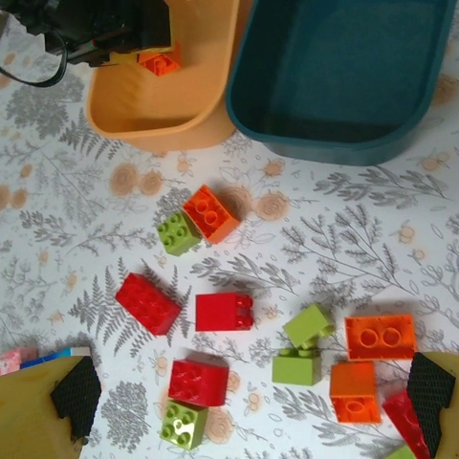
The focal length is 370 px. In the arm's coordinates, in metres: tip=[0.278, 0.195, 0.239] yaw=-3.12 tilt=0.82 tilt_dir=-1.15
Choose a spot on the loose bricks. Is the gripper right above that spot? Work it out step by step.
Loose bricks: at (224, 311)
Spot straight below the gripper: (359, 351)
Offset right in the image: about -0.105 m
Offset up in the image: about 0.033 m
Image right, in the arm's axes = (cos(yaw), sin(yaw)) = (cos(-3.12), sin(-3.12)) = (-1.000, -0.022)
Image up, in the arm's axes = (-sin(yaw), cos(yaw)) = (0.022, -1.000)
Move = offset right * image right + offset up * image up = -0.105 * (-1.000, -0.022) + 0.033 * (0.022, -1.000) = (0.106, -0.031) m
Goal = tip + move = (0.278, 0.195) + (0.106, -0.031) = (0.384, 0.164) m
Length of the move = sqrt(0.106^2 + (-0.031)^2) = 0.110 m
Lined up (within 0.02 m)? 0.110 >= 0.02, so no
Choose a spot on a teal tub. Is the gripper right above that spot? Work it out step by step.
Teal tub: at (323, 148)
Spot straight below the gripper: (359, 351)
Offset right in the image: about -0.005 m
Offset up in the image: about 0.142 m
Image right, in the arm's axes = (cos(yaw), sin(yaw)) = (cos(-3.12), sin(-3.12)) = (-1.000, -0.022)
Image up, in the arm's axes = (-sin(yaw), cos(yaw)) = (0.022, -1.000)
Move = offset right * image right + offset up * image up = -0.005 * (-1.000, -0.022) + 0.142 * (0.022, -1.000) = (0.008, -0.142) m
Goal = tip + move = (0.278, 0.195) + (0.008, -0.142) = (0.286, 0.053) m
Length of the move = sqrt(0.008^2 + (-0.142)^2) = 0.142 m
Lined up (within 0.02 m)? 0.142 >= 0.02, so no
